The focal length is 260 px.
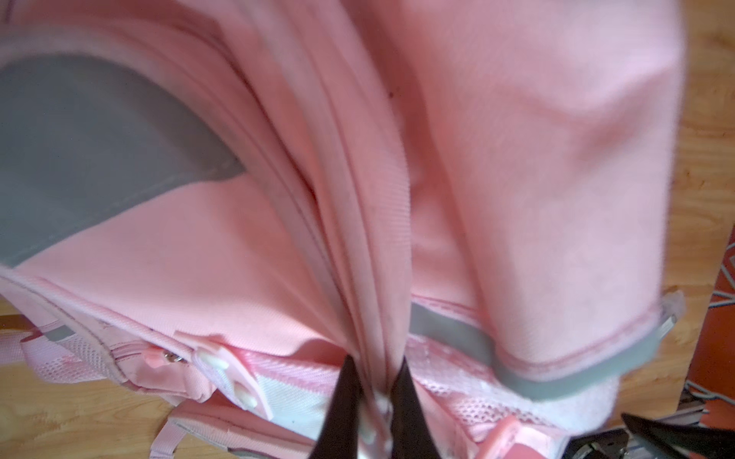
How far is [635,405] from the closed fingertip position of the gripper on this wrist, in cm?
69.1

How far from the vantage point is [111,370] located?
170 mm

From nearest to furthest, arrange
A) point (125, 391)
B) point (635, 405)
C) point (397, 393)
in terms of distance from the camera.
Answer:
point (397, 393), point (125, 391), point (635, 405)

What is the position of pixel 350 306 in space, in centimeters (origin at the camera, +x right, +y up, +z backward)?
(-0.7, -2.4, -7.7)

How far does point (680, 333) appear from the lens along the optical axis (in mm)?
473

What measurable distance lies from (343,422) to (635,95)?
0.093 m

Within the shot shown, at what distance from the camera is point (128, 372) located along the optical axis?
0.172 m

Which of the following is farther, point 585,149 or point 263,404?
point 263,404

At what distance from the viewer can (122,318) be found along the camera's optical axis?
0.366 feet

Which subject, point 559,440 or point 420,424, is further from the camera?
point 559,440

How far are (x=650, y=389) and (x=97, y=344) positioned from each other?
0.801 metres

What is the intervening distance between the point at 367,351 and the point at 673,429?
8.23 inches

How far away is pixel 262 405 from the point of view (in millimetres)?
125

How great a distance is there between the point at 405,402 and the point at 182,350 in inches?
4.50

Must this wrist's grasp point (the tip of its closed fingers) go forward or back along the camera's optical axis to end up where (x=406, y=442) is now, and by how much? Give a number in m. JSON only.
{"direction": "back", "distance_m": 0.035}

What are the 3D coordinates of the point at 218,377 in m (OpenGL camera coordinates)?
(-0.075, -0.071, -0.124)

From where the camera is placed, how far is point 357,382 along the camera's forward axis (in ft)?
0.259

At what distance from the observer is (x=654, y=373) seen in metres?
0.481

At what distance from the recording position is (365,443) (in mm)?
89

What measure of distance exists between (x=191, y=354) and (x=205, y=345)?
1.3cm

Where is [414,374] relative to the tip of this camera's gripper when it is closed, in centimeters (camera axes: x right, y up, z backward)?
(1.8, -1.0, -1.6)

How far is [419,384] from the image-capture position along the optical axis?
0.107 metres

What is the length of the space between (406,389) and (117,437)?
40.9cm

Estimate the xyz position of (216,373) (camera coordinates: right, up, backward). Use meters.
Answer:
(-0.075, -0.068, -0.123)

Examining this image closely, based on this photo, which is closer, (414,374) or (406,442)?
(406,442)

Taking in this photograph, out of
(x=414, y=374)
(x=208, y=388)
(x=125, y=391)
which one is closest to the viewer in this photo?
(x=414, y=374)

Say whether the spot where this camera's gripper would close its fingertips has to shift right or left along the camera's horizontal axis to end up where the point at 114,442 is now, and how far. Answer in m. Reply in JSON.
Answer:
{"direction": "left", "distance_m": 0.290}
